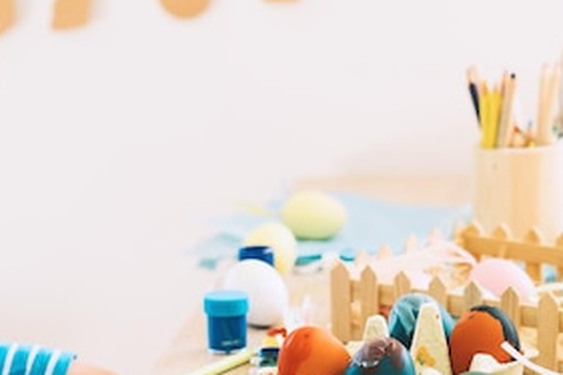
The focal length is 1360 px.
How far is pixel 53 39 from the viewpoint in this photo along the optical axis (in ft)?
7.71

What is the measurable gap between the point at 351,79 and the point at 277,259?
2.61 feet

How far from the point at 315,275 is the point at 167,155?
870 mm

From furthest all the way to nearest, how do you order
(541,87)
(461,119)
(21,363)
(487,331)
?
1. (461,119)
2. (541,87)
3. (21,363)
4. (487,331)

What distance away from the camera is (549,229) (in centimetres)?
149

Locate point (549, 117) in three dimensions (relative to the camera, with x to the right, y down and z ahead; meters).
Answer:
(0.30, -0.08, 1.54)

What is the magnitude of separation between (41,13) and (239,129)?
399mm

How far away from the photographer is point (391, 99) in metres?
2.23

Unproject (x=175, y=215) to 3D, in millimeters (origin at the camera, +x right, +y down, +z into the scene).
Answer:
(-184, 49, 2348)

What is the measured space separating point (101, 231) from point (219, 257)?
2.52 ft

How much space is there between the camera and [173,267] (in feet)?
7.74

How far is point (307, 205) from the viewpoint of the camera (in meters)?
1.71

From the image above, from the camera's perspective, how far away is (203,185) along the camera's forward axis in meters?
2.34

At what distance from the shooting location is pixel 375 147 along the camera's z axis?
2.25 metres

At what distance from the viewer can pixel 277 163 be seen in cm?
230

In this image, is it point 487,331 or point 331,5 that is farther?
point 331,5

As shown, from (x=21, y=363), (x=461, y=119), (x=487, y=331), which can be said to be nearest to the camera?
(x=487, y=331)

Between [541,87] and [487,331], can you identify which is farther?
[541,87]

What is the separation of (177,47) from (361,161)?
1.22ft

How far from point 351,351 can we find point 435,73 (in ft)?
3.99

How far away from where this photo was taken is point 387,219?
1.81 metres

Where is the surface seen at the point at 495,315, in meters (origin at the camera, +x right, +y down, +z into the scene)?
(0.16, 0.10, 1.04)

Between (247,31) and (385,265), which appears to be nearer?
(385,265)
